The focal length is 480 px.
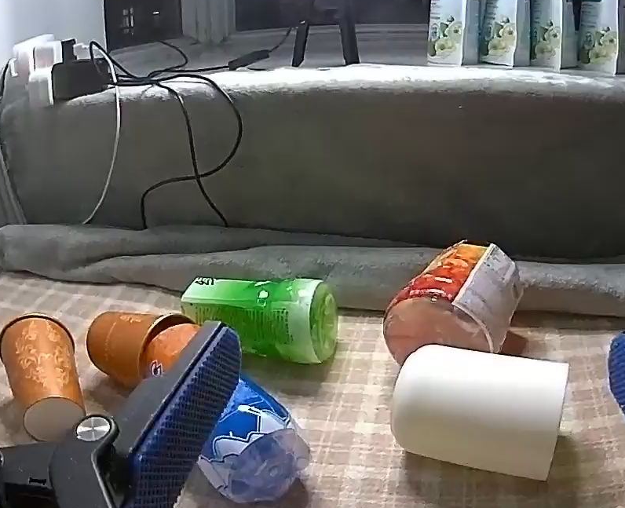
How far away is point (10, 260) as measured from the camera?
53.5cm

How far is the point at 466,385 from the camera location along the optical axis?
0.812 feet

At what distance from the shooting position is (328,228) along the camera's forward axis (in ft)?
1.533

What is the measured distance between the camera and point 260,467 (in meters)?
0.252

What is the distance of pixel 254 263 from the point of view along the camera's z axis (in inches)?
17.72

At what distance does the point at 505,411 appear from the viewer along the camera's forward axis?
0.758 feet

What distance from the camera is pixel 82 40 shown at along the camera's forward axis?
0.713 m

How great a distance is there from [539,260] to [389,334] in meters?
0.184

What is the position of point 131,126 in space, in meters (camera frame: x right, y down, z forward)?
(-0.196, -0.126, 0.475)

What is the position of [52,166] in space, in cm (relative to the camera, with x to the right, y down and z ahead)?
(-33.0, -9.5, 53.5)

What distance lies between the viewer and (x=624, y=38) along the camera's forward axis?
436mm

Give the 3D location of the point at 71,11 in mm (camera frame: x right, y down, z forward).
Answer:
(-430, -379, 670)

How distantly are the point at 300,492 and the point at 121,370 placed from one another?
0.152 metres

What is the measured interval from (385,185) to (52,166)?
0.410 metres

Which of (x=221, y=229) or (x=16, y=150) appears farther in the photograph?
(x=16, y=150)

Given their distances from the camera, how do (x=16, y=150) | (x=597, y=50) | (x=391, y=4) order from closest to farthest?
(x=597, y=50) → (x=16, y=150) → (x=391, y=4)

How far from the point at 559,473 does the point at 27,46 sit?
0.659 m

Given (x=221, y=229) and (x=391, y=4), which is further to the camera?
(x=391, y=4)

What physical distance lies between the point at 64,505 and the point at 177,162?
1.463 feet

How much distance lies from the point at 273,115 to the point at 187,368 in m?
0.357

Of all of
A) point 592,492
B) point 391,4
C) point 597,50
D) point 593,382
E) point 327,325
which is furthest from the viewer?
point 391,4

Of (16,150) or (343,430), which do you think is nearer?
(343,430)

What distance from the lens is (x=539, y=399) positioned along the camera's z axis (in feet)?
0.739
